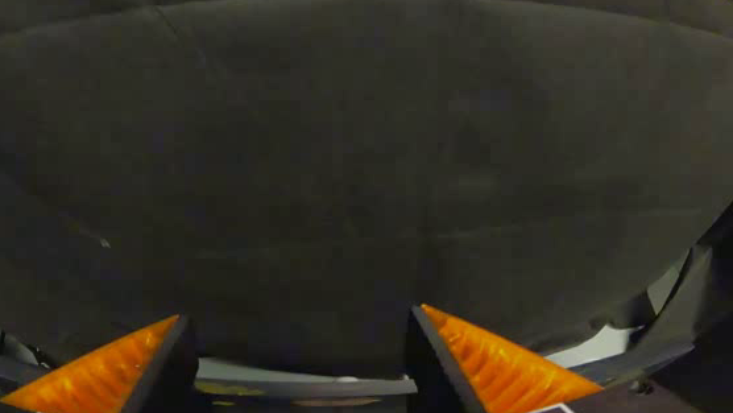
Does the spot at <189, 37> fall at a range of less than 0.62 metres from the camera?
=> yep
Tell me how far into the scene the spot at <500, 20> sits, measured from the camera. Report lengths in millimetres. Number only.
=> 399
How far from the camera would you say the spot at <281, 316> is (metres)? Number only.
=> 0.663
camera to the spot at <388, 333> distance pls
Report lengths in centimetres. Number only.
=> 75.0
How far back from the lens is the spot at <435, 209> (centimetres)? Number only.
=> 55.6
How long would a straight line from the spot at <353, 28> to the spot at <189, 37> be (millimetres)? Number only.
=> 160
